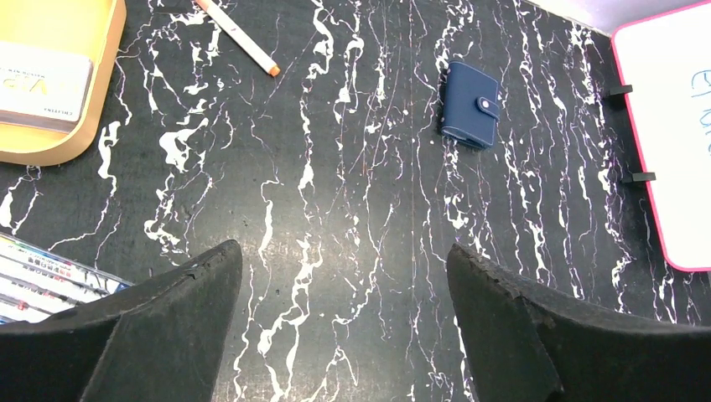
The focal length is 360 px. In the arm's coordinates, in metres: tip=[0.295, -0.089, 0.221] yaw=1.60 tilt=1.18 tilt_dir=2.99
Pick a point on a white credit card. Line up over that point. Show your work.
White credit card: pixel (45, 75)
Going straight down, the gripper lands at: (256, 278)
Offset right in the image ≈ -0.176 m
Offset up in the image ≈ 0.145 m
Image right, in the arm's axes = (cos(yaw), sin(yaw)) = (cos(1.60), sin(1.60)) = (-0.029, 1.000)
Image up, in the arm's axes = (-sin(yaw), cos(yaw)) = (-1.000, -0.029)
Move = offset right * image right + offset up * image up = -0.176 * (-0.029, 1.000) + 0.145 * (-1.000, -0.029) = (-0.140, -0.180) m
New position = tip + move = (0.295, -0.089) + (-0.140, -0.180) = (0.155, -0.269) m
Length of the move = sqrt((-0.140)^2 + (-0.180)^2) = 0.228 m
Lined up before moving (within 0.02 m)? 0.228 >= 0.02, so no
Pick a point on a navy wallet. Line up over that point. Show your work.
Navy wallet: pixel (469, 115)
Going straight down, the gripper lands at: (256, 278)
Offset right in the image ≈ 0.243 m
Offset up in the image ≈ 0.206 m
Image right, in the arm's axes = (cos(yaw), sin(yaw)) = (cos(1.60), sin(1.60)) = (-0.029, 1.000)
Image up, in the arm's axes = (-sin(yaw), cos(yaw)) = (-1.000, -0.029)
Move = offset right * image right + offset up * image up = 0.243 * (-0.029, 1.000) + 0.206 * (-1.000, -0.029) = (-0.213, 0.237) m
New position = tip + move = (0.295, -0.089) + (-0.213, 0.237) = (0.082, 0.148) m
Length of the move = sqrt((-0.213)^2 + 0.237^2) = 0.319 m
Lined up before moving (within 0.02 m)? 0.319 >= 0.02, so no
